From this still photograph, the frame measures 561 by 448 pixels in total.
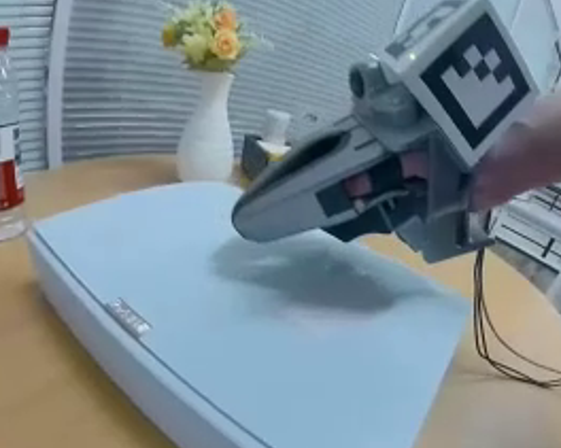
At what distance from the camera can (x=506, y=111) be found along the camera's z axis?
0.478 ft

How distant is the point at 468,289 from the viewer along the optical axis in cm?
42.8

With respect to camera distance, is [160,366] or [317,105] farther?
[317,105]

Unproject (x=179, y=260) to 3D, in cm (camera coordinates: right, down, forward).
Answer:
(-7.7, 2.6, 24.7)

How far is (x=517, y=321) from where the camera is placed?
1.188 ft

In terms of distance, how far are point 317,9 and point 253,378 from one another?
45.76 inches

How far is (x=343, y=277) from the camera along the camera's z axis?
0.258m

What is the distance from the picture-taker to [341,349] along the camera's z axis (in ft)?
0.585

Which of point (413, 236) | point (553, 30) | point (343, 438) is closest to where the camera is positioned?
point (343, 438)

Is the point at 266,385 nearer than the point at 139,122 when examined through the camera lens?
Yes

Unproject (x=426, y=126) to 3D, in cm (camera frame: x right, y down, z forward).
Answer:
(7.3, -5.4, 15.7)

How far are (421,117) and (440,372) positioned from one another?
6.08 inches

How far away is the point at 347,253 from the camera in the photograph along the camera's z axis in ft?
0.979

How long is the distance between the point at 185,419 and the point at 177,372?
24 mm

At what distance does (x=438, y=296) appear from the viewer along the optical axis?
0.254m

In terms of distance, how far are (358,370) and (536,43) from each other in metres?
3.203

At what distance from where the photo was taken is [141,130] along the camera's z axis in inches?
34.67

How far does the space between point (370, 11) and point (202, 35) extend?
904mm

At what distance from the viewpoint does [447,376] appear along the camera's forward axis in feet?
0.797

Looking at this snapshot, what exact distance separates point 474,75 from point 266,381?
0.612 ft

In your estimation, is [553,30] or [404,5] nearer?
[404,5]

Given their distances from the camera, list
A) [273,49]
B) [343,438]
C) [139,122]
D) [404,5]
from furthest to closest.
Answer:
[404,5] > [273,49] > [139,122] > [343,438]

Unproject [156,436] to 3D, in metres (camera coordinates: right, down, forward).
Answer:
(-0.083, 0.123, 0.169)
